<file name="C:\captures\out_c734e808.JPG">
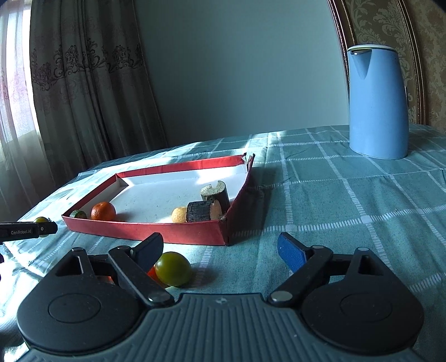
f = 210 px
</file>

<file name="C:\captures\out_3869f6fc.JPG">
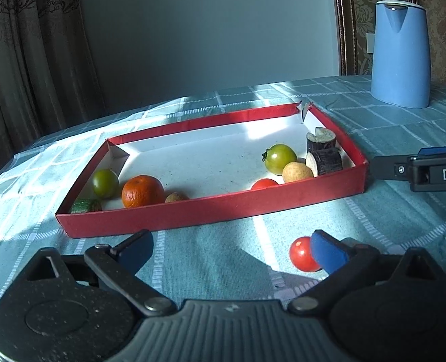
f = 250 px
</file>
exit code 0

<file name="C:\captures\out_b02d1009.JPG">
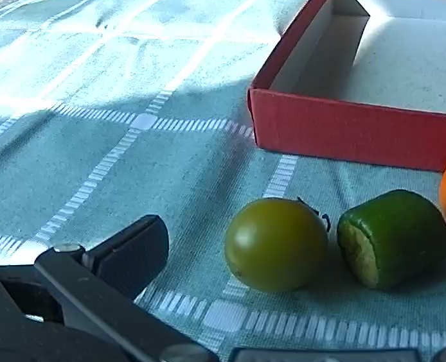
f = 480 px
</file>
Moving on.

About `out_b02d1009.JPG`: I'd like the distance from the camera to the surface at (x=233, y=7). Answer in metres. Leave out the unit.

0.382

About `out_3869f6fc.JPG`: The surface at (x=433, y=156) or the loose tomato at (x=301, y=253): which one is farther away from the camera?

loose tomato at (x=301, y=253)

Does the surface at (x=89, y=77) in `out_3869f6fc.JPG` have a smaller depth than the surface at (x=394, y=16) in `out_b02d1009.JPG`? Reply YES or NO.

NO

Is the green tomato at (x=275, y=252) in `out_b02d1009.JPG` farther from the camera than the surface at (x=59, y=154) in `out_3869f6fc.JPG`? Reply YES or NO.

NO

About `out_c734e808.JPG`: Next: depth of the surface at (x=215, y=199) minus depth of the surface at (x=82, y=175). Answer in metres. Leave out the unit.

-0.431

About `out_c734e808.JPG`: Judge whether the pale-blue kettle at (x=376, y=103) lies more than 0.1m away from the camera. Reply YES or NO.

YES

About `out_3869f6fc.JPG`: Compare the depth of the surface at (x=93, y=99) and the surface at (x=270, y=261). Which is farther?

surface at (x=93, y=99)

